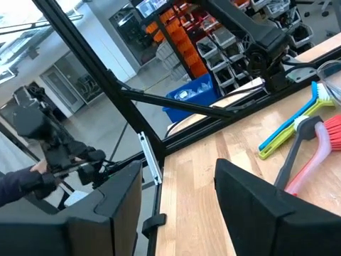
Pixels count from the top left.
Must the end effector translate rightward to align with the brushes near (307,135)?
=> Yes.
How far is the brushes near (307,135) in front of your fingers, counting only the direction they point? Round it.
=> 29 cm along the approach axis.
